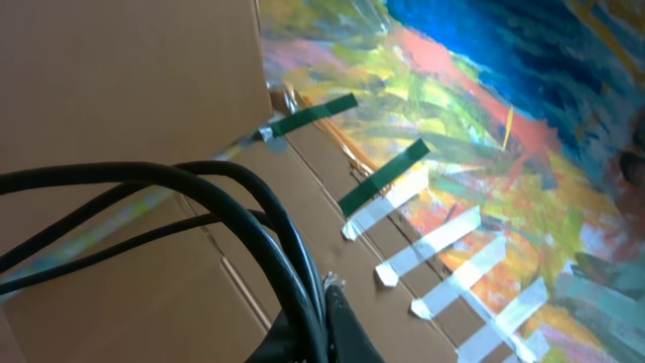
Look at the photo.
<question>Tell me the distance from the camera to the spot at pixel <287, 136>. Use a full sentence.</question>
<answer>The range from the camera to the spot at pixel <287, 136> is 91.3 cm.</answer>
<question>Straight-line distance, the spot at pixel <369, 24> to the spot at pixel <262, 273>? Use a full sentence.</question>
<answer>Measured in 3D, the distance from the spot at pixel <369, 24> to the spot at pixel <262, 273> is 85.1 cm.</answer>
<question>What's the as-the-crow-flies distance from the spot at pixel <172, 126> to the spot at pixel <507, 154>? Use a full sentence.</question>
<answer>As the crow flies, the spot at pixel <172, 126> to the spot at pixel <507, 154> is 86.8 cm.</answer>
